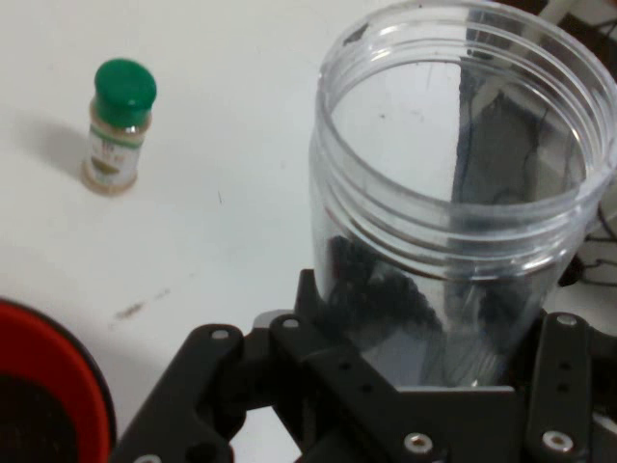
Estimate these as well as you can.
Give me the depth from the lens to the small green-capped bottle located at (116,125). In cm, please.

around 36.6cm

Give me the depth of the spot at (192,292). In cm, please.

around 41.5cm

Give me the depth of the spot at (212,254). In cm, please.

around 43.5cm

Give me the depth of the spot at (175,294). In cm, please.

around 41.0cm

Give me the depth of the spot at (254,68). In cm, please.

around 54.6cm

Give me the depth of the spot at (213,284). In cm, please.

around 42.4cm

